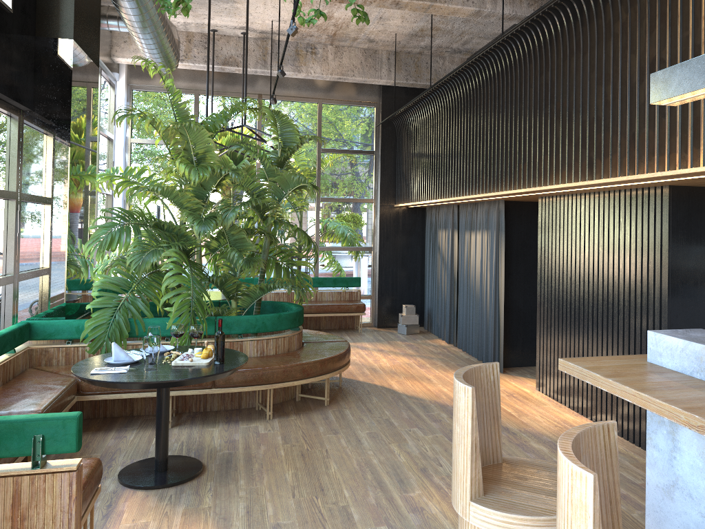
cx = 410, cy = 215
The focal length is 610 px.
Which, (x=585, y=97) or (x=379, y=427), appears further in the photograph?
(x=379, y=427)

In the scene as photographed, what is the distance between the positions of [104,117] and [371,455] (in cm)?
660

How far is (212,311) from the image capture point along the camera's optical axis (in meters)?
5.67

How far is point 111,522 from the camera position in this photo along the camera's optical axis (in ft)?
11.3

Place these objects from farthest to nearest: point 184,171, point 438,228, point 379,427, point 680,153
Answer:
point 438,228 → point 184,171 → point 379,427 → point 680,153

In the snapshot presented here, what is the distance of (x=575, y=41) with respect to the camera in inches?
190

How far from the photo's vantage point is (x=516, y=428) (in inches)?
204

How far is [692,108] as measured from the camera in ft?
11.7

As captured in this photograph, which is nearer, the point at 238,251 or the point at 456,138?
the point at 238,251

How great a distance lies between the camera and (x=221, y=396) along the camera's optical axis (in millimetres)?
5531

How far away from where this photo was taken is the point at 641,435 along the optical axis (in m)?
4.74

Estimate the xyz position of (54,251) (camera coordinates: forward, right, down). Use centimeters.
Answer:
(528, -307, 31)

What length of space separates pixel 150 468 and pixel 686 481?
3.35 metres

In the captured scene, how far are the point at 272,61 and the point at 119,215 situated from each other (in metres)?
4.17

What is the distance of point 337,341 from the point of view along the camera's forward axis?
647 cm

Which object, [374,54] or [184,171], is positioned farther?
[374,54]

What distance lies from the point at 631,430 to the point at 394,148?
643cm

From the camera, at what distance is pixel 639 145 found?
159 inches

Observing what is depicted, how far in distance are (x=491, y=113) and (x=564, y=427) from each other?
3183 mm

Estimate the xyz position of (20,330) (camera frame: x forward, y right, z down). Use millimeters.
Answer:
(4907, -3128, 920)

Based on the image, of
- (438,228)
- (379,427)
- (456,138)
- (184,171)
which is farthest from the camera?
(438,228)

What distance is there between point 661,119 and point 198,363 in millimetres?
3376

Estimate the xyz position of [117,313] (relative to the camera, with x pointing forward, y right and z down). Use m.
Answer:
(5.24, -2.51, 0.84)
